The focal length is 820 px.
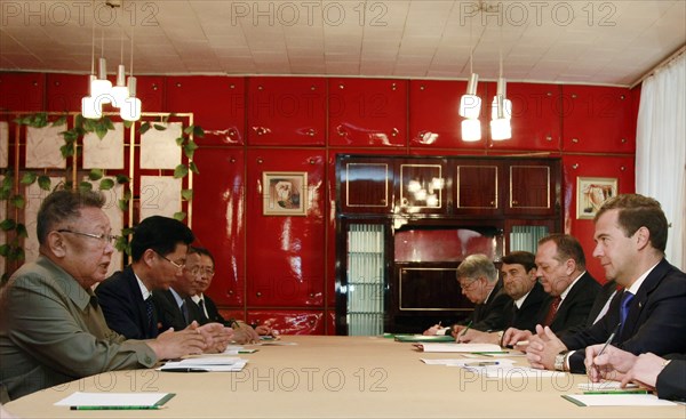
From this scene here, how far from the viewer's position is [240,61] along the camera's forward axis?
24.9ft

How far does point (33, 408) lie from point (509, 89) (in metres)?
6.77

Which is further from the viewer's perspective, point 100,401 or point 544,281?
point 544,281

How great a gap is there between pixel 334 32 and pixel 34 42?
8.49 feet

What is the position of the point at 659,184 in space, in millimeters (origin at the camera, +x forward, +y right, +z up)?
(7527, 2885, 230)

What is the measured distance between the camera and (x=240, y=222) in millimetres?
8008

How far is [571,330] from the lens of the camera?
4.33m

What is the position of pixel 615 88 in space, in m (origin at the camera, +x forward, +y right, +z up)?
(8.31, 2.75, 1.22)

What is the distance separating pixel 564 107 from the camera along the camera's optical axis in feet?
27.0

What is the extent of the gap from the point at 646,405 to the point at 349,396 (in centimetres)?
83

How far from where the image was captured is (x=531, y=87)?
8234 mm

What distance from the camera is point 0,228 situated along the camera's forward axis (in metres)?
7.03

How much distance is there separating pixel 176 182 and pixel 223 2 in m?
2.05

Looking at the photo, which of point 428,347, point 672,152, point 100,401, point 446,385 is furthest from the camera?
point 672,152

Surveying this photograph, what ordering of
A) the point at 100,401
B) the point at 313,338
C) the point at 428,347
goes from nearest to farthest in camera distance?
1. the point at 100,401
2. the point at 428,347
3. the point at 313,338

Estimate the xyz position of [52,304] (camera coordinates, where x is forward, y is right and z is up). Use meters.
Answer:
(2.94, -1.04, -0.34)

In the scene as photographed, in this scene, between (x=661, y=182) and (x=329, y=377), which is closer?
(x=329, y=377)

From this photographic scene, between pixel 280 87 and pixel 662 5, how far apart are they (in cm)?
366

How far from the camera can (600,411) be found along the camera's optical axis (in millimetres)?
2162

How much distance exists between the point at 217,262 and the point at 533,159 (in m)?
3.14

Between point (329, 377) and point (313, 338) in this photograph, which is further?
point (313, 338)

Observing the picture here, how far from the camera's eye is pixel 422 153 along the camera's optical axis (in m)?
8.05

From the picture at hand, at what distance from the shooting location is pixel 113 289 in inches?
161
